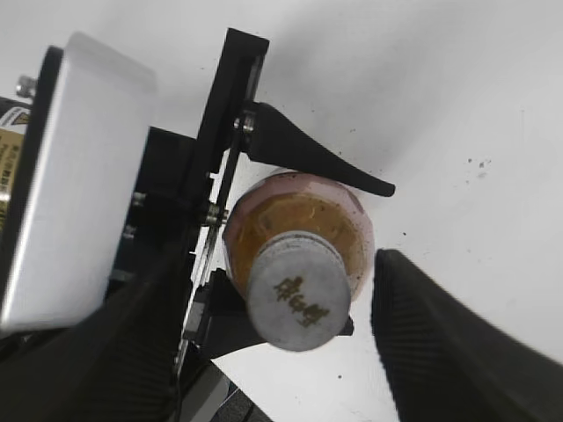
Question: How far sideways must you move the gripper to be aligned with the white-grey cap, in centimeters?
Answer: 0.5 centimeters to the right.

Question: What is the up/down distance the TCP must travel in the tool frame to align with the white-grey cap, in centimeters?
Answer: 0.5 centimeters down.

